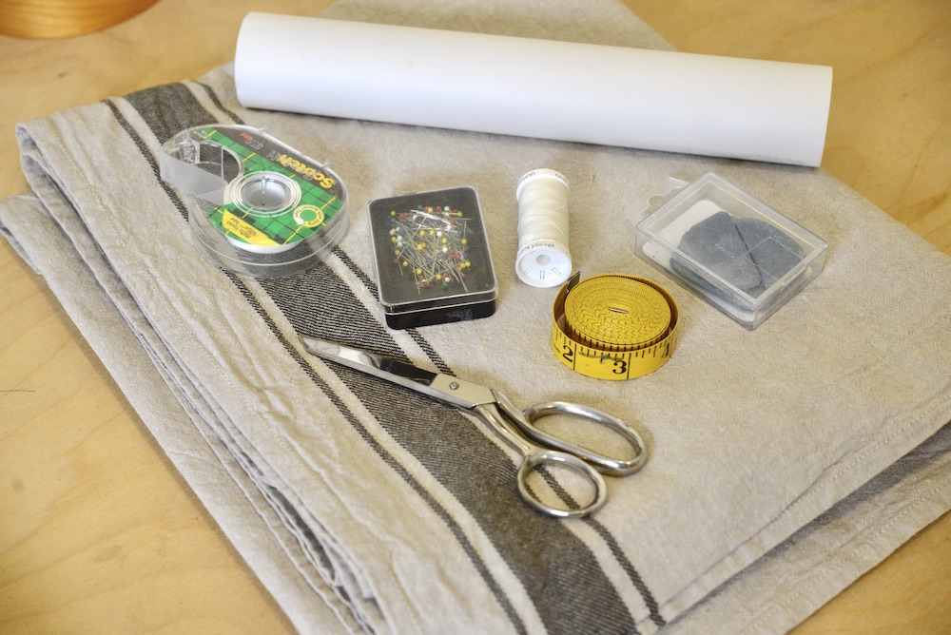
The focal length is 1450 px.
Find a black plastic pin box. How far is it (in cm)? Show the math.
Location: (433, 259)
Edge pixels: (416, 192), (448, 321)
Span in the image = √((448 - 416)² + (321 - 192)²) = 133 px
Actual span ≈ 6.7 cm
Depth = focal length × actual span / span in the image = 1450 × 6.7 / 133 = 73.0 cm
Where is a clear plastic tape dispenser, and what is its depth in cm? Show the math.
Location: (255, 199)
Edge pixels: (164, 145), (333, 246)
Span in the image = √((333 - 164)² + (246 - 145)²) = 197 px
Actual span ≈ 10.4 cm
Depth = focal length × actual span / span in the image = 1450 × 10.4 / 197 = 76.5 cm
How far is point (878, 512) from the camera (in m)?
0.691
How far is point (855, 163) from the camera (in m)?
0.848
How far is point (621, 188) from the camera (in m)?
0.793
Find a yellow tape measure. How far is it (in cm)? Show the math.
Location: (613, 326)
Edge pixels: (553, 324), (676, 328)
Span in the image = √((676 - 553)² + (328 - 324)²) = 123 px
Actual span ≈ 6.0 cm
Depth = focal length × actual span / span in the image = 1450 × 6.0 / 123 = 70.7 cm
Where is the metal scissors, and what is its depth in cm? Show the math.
Location: (509, 425)
Edge pixels: (306, 336), (629, 473)
Span in the image = √((629 - 306)² + (473 - 336)²) = 351 px
Actual span ≈ 16.5 cm
Depth = focal length × actual span / span in the image = 1450 × 16.5 / 351 = 68.2 cm
